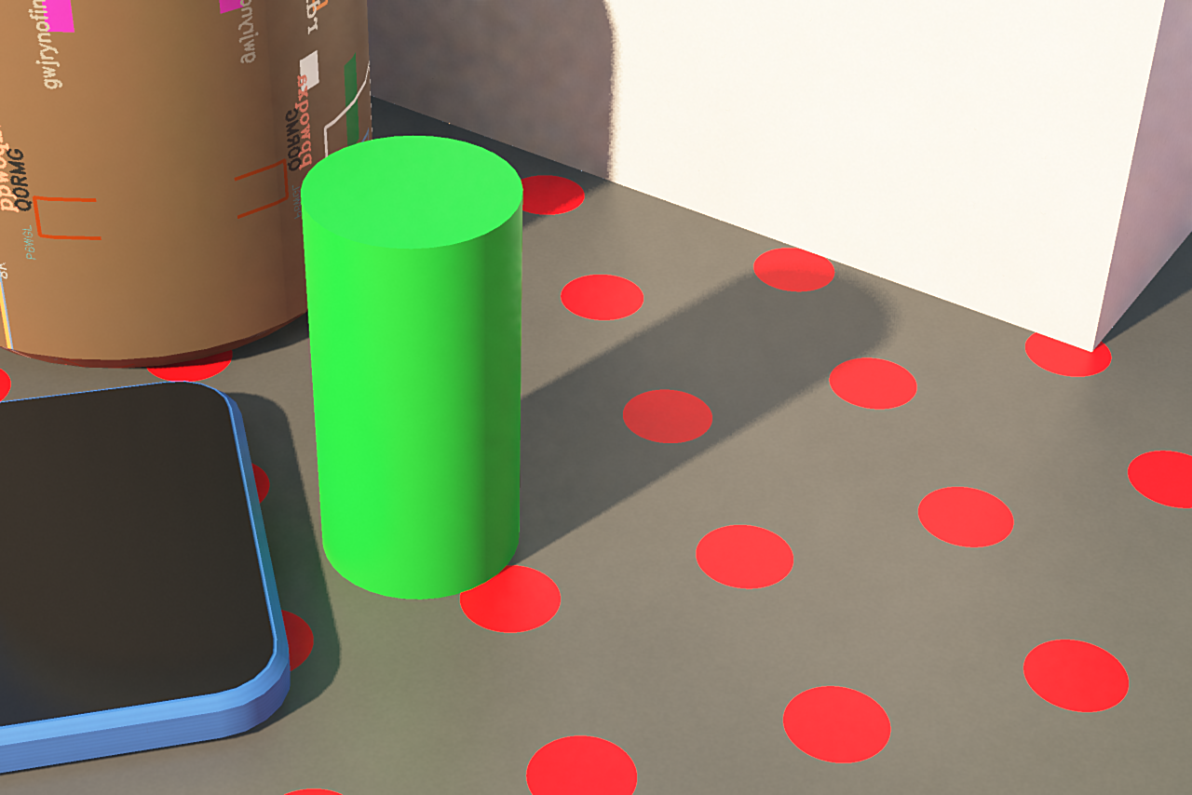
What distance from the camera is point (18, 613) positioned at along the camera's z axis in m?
0.295

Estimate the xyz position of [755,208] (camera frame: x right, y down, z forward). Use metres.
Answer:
(0.030, -0.036, 0.397)

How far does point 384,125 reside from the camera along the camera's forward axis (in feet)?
1.409

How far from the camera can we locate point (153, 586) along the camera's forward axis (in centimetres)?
30.1

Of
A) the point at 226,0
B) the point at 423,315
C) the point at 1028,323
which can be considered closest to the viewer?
the point at 423,315

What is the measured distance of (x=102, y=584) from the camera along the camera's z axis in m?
0.301

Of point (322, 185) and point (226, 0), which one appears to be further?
point (226, 0)

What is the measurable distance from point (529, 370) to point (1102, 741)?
0.119 meters

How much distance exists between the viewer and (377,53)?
0.432 m

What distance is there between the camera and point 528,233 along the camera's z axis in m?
0.397

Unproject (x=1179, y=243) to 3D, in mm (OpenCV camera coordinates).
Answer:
(112, -30, 399)

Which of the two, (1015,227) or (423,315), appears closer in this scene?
(423,315)

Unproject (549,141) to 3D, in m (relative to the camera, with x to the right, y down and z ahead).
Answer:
(-0.009, -0.051, 0.418)

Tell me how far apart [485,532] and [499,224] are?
52mm

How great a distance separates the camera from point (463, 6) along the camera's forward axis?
1.355 feet

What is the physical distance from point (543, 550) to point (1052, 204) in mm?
111

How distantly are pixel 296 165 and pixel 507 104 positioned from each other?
0.083m

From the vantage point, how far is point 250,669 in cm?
28.7

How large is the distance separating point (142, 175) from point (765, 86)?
11.7 cm

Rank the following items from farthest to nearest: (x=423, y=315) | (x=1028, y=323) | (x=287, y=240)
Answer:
(x=1028, y=323) → (x=287, y=240) → (x=423, y=315)

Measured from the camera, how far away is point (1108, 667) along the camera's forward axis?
0.305 meters

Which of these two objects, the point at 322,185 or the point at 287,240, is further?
the point at 287,240

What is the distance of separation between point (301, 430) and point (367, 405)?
2.18 inches
